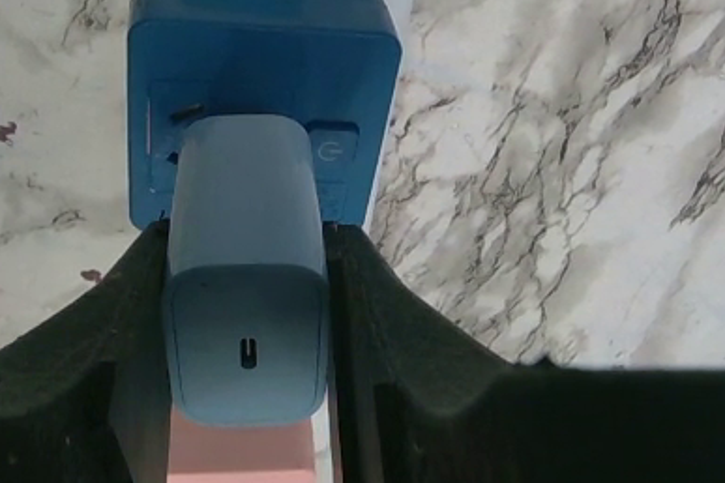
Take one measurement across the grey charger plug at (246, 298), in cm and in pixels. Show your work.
Actual span ≈ 6.0 cm
Edge pixels: (246, 115), (246, 427)
Span in the image = 427 − 115 = 312 px
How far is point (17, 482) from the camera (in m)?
0.051
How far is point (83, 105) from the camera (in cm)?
26.3
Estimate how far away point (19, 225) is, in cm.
29.3
